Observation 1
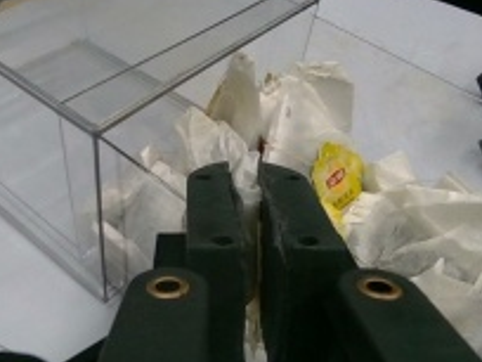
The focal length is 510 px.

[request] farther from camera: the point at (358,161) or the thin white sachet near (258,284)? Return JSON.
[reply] {"value": "point at (358,161)"}
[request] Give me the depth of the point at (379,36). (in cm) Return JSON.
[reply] {"value_cm": 48.1}
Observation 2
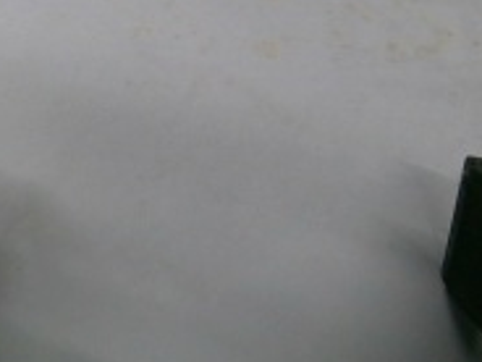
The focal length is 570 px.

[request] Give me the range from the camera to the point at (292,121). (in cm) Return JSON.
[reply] {"value_cm": 11.7}
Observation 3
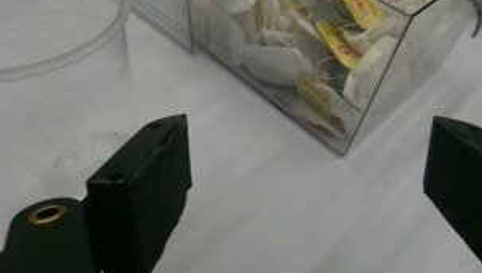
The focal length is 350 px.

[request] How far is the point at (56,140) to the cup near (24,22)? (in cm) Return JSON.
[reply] {"value_cm": 5.9}
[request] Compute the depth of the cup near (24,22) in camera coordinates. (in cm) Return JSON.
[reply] {"value_cm": 15.3}
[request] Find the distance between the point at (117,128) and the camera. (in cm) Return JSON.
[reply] {"value_cm": 15.2}
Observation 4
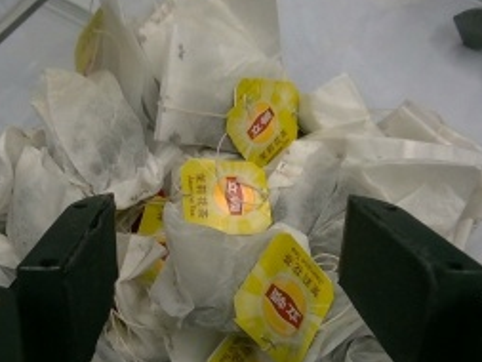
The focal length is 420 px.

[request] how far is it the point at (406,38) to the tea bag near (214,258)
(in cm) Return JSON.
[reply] {"value_cm": 21.2}
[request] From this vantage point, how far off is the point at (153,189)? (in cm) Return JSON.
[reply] {"value_cm": 14.1}
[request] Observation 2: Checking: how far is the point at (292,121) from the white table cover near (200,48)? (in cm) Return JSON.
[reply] {"value_cm": 2.6}
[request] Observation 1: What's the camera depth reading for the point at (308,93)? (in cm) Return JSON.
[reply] {"value_cm": 26.8}
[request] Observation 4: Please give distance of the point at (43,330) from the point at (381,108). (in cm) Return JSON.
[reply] {"value_cm": 21.3}
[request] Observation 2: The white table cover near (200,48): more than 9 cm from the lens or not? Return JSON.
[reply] {"value": true}
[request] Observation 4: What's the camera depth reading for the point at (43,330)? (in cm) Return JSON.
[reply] {"value_cm": 6.5}
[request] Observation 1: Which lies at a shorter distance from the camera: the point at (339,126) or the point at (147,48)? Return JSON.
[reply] {"value": "point at (339,126)"}
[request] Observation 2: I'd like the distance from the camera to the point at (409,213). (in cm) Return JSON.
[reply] {"value_cm": 11.2}
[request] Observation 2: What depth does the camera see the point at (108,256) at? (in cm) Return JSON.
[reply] {"value_cm": 10.0}
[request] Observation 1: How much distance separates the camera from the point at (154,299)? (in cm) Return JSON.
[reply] {"value_cm": 6.8}
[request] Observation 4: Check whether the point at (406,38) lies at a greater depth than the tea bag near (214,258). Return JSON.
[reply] {"value": true}
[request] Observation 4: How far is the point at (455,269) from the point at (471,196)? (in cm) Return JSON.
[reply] {"value_cm": 8.1}
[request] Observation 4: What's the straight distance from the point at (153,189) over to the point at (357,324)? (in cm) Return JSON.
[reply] {"value_cm": 7.6}
